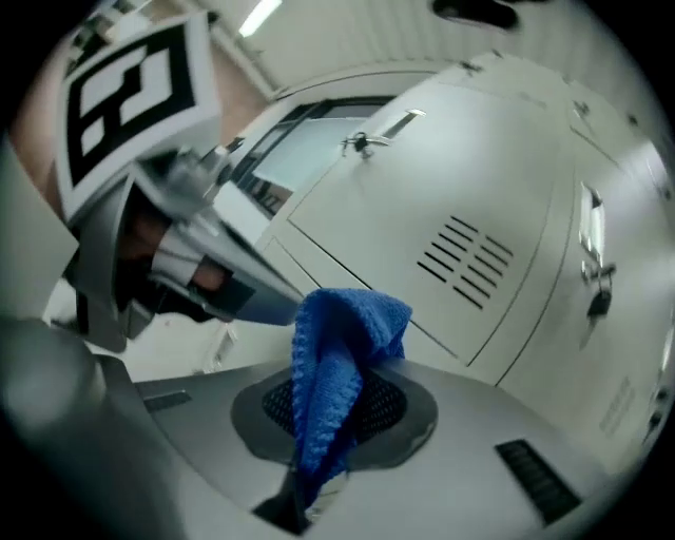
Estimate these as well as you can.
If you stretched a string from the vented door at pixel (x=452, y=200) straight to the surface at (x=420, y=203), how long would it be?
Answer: ~1.3 in
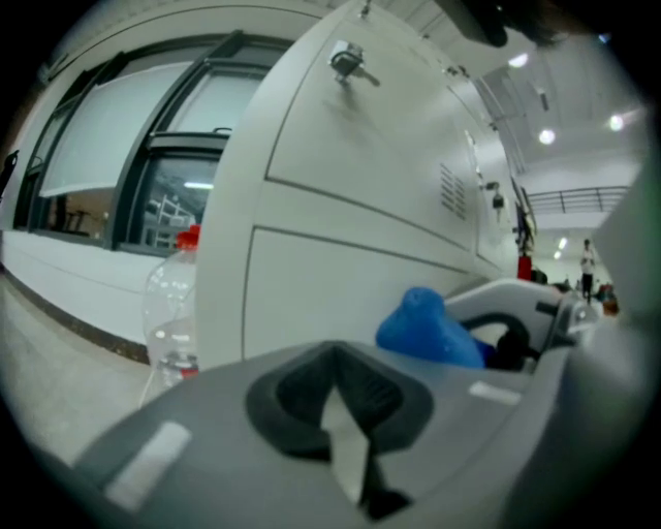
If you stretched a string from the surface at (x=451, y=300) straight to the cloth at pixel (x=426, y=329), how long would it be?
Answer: ~1.4 in
